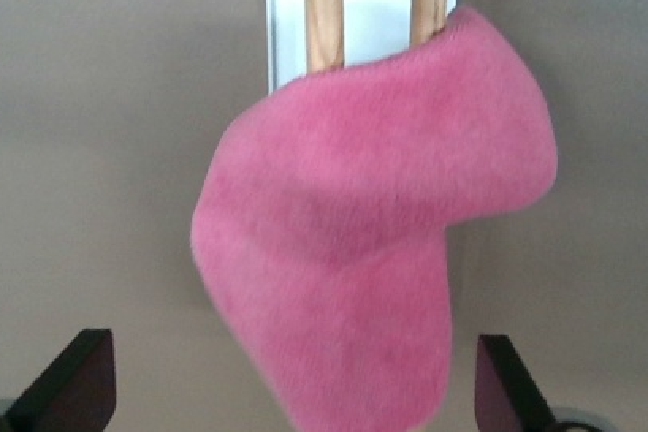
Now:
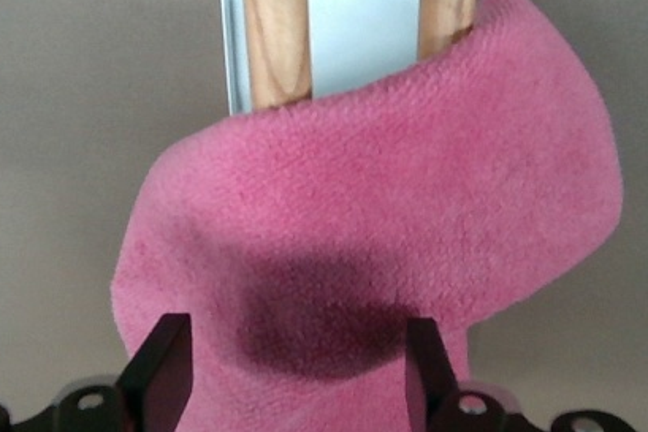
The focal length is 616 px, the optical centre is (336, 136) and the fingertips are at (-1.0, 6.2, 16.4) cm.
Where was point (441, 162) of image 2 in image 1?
[424, 112]
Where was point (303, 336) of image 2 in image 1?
[337, 221]
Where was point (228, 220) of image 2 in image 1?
[290, 144]
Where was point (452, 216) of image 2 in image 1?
[432, 149]
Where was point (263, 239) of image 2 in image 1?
[313, 155]
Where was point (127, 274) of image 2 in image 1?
[207, 204]
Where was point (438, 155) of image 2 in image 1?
[422, 108]
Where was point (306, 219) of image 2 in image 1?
[340, 141]
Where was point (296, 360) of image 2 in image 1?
[332, 239]
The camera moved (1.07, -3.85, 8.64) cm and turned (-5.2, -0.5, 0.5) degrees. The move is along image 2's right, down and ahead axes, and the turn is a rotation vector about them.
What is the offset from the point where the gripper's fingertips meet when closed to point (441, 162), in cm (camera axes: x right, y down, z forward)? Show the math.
In image 1: (424, 112)
Lens distortion: small
Corrected for the turn = (424, 112) rotated by (5.2, 0.5, -0.5) degrees = (430, 55)
Parallax in y = 55 − 162 = -107 px
Pixels from centre = 55 − 136 = -81 px
Depth = (focal length × move down − pixels from centre × move ahead) / parallax = (616 × (-3.85) − (-81) × 8.64) / (-107) = (-2371.6 − (-699.84)) / (-107) = -1671.76 / (-107) = 15.6 cm
Right of the camera = (x − centre x) × depth / focal length = (441 − 336) × 15.6 / 616 = 2.7 cm
Down from the camera = (y − centre y) × depth / focal length = (162 − 136) × 15.6 / 616 = 0.7 cm
From the fingertips = (right, down, depth) − fingertips = (2.7, 0.7, 15.6) − (-1.0, 6.2, 16.4) = (3.7, -5.5, -0.8) cm
Between the fingers? no
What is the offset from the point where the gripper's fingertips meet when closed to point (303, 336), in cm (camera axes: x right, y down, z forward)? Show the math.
In image 1: (337, 221)
Lens distortion: small
Corrected for the turn = (337, 221) rotated by (5.2, 0.5, -0.5) degrees = (343, 165)
Parallax in y = 165 − 336 = -171 px
Pixels from centre = 165 − 136 = 29 px
Depth = (focal length × move down − pixels from centre × move ahead) / parallax = (616 × (-3.85) − 29 × 8.64) / (-171) = (-2371.6 − 250.56) / (-171) = -2622.16 / (-171) = 15.3 cm
Right of the camera = (x − centre x) × depth / focal length = (303 − 336) × 15.3 / 616 = -0.8 cm
Down from the camera = (y − centre y) × depth / focal length = (336 − 136) × 15.3 / 616 = 5.0 cm
From the fingertips = (right, down, depth) − fingertips = (-0.8, 5.0, 15.3) − (-1.0, 6.2, 16.4) = (0.2, -1.2, -1.1) cm
Between the fingers? maybe
